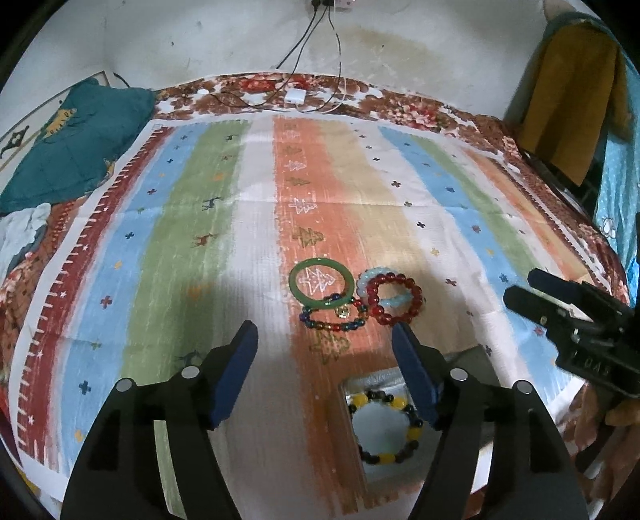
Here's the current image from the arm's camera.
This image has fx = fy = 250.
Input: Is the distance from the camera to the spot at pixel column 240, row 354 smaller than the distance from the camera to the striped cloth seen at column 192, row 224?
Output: yes
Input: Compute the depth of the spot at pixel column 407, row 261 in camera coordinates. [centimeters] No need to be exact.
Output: around 33 cm
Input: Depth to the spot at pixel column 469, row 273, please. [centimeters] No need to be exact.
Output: around 33 cm
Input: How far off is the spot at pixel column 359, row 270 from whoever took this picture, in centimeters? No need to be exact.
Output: around 31 cm
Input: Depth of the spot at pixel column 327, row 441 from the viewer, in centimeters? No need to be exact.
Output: around 18 cm
